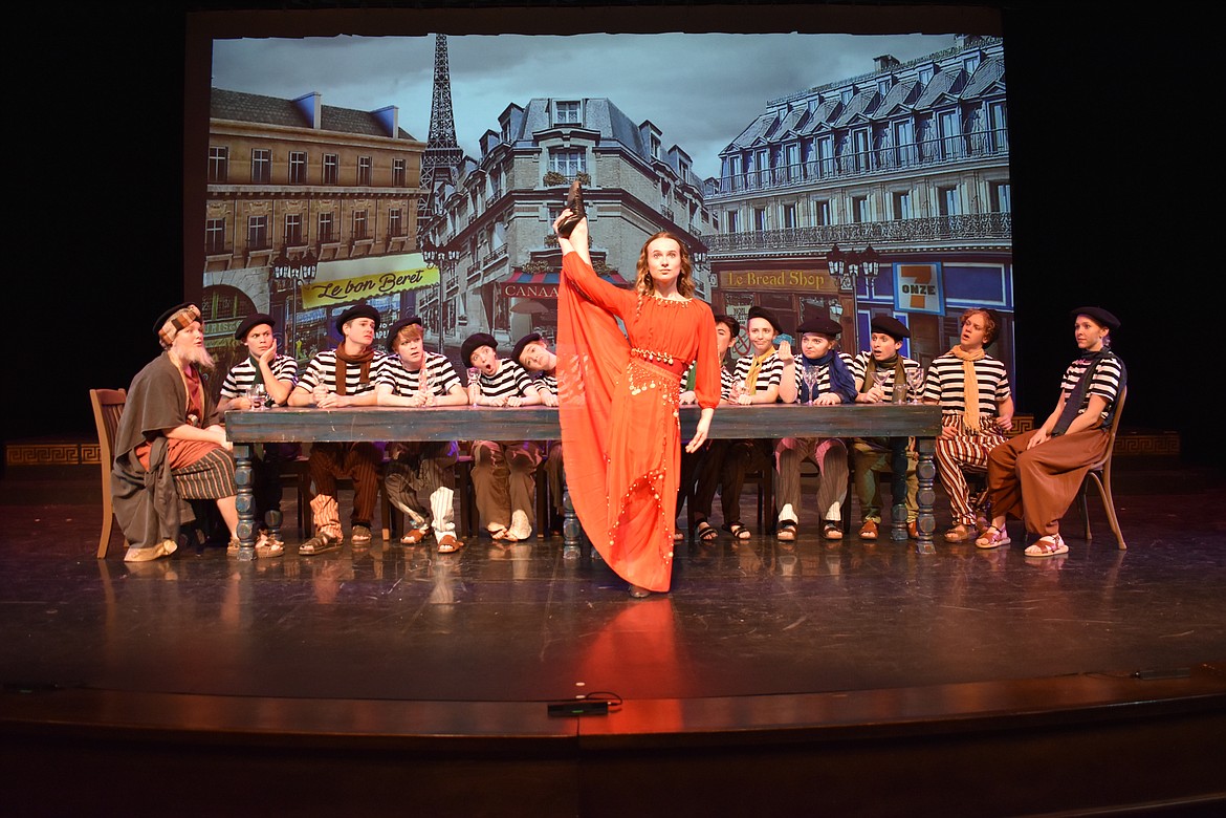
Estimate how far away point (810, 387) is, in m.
5.33
